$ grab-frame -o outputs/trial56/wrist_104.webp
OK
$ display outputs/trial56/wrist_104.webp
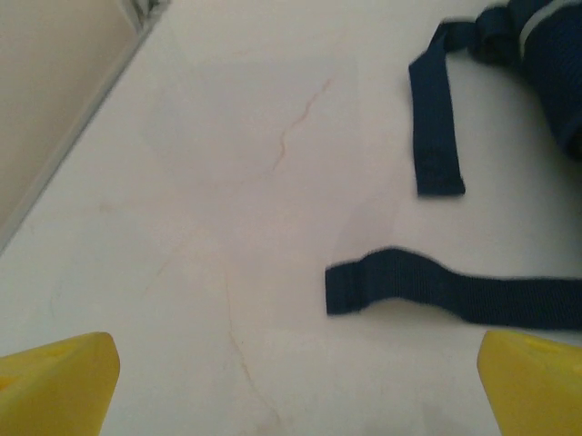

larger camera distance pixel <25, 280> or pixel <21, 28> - pixel <21, 28>
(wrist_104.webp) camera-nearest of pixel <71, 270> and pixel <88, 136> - pixel <71, 270>
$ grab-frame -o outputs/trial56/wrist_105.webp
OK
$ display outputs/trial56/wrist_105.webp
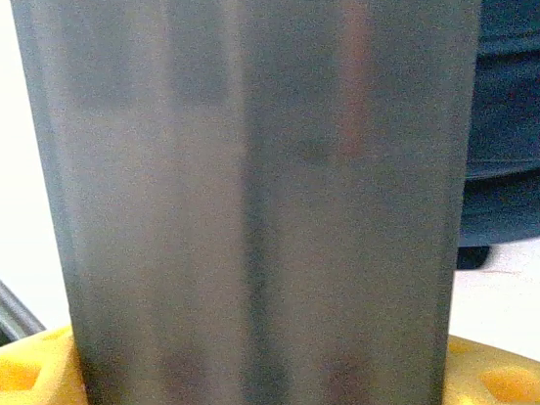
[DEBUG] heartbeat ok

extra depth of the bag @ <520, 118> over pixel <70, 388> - 111 millimeters
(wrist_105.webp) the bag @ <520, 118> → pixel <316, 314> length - 165 millimeters
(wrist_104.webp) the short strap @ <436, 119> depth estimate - 221 millimeters
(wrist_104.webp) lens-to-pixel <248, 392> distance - 163 millimeters
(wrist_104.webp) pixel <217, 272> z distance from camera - 202 millimeters
